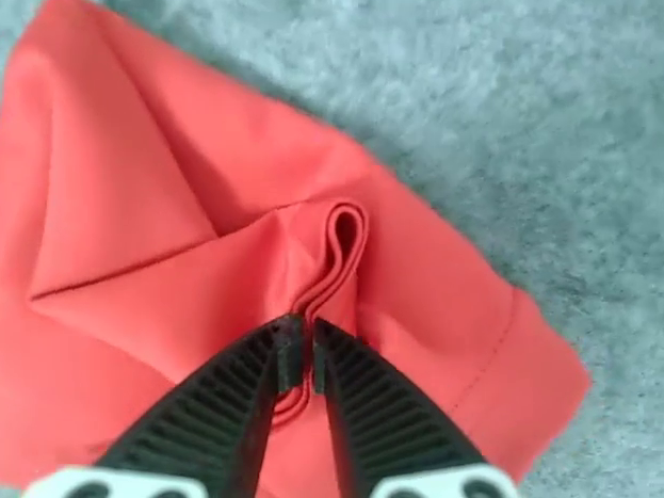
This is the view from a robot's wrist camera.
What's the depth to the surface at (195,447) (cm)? 8.3 cm
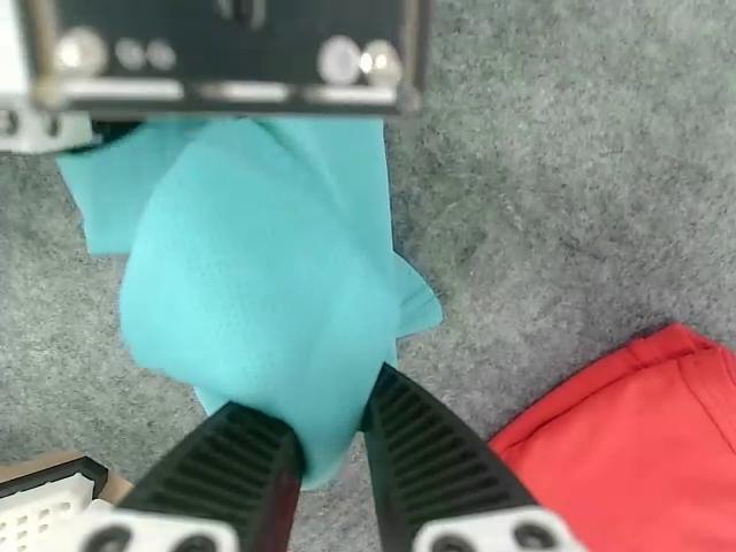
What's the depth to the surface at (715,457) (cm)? 26.5 cm
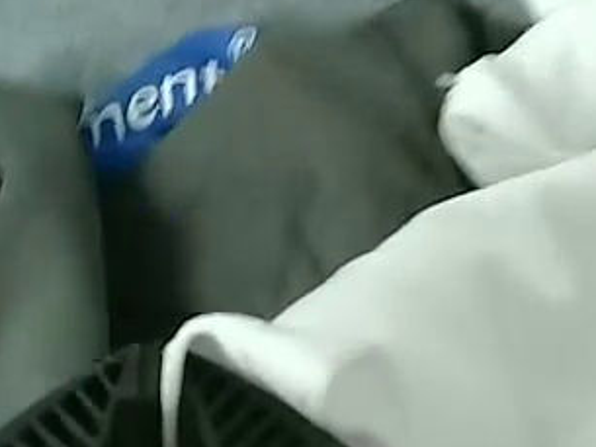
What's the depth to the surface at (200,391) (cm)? 11.9 cm
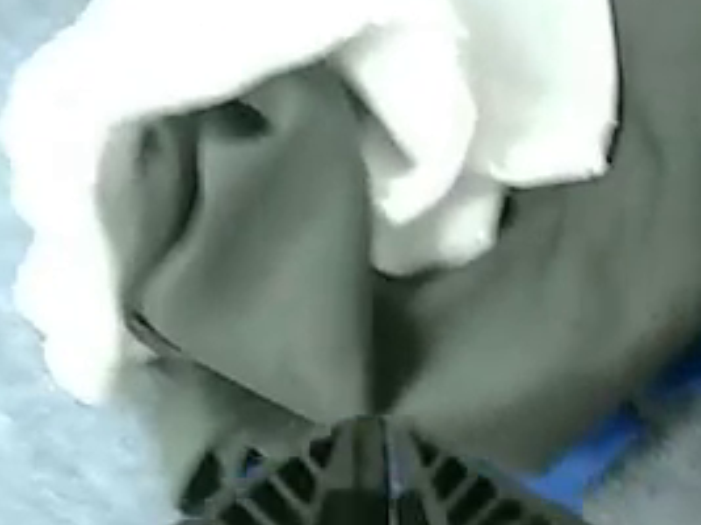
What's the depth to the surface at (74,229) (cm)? 32.5 cm
